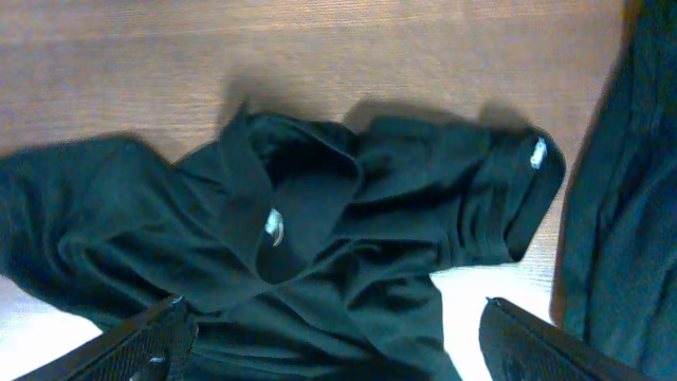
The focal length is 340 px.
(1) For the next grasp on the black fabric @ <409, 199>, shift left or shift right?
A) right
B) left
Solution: A
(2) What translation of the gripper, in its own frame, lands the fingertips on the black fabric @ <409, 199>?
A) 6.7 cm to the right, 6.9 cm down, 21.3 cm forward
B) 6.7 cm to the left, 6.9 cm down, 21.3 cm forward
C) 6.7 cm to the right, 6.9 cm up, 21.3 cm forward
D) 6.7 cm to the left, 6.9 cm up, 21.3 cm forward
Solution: A
